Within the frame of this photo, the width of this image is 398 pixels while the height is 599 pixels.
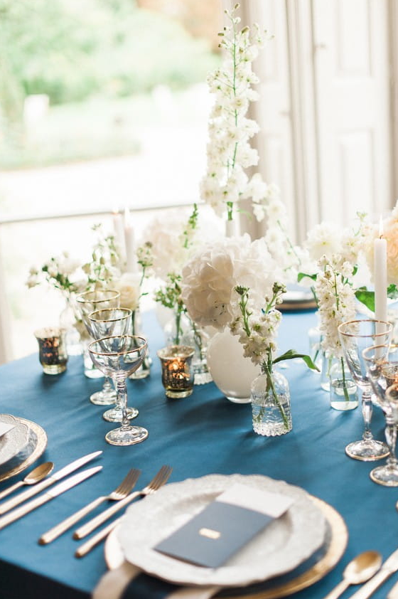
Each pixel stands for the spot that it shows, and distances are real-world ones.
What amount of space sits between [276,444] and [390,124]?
2648 mm

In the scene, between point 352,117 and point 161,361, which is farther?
point 352,117

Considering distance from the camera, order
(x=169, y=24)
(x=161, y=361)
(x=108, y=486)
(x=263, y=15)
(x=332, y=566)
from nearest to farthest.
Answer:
(x=332, y=566)
(x=108, y=486)
(x=161, y=361)
(x=263, y=15)
(x=169, y=24)

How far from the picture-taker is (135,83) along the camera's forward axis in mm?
10031

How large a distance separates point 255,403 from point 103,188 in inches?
351

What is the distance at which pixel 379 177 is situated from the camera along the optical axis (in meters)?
3.57

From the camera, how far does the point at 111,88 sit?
994 cm

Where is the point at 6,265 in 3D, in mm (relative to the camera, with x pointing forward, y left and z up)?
(7825, 2005, 352)

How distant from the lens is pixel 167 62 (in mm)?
9991

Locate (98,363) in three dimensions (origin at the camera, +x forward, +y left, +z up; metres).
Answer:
(1.30, 0.17, -0.11)

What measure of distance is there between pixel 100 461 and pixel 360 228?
0.63 meters

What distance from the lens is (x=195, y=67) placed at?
33.1 feet

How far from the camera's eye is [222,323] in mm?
1321

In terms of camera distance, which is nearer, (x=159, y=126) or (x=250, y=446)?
(x=250, y=446)

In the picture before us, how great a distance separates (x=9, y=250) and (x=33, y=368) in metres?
6.43

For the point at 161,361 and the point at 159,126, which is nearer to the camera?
the point at 161,361

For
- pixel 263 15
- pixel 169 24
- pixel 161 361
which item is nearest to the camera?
pixel 161 361

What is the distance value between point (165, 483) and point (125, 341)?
31cm

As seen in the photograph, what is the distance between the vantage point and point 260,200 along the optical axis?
168 cm

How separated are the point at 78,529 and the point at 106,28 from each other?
363 inches

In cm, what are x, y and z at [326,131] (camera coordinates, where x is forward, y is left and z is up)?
(342, -58, 77)

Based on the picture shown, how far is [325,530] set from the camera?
3.13 feet

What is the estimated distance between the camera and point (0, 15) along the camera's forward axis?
8386 millimetres
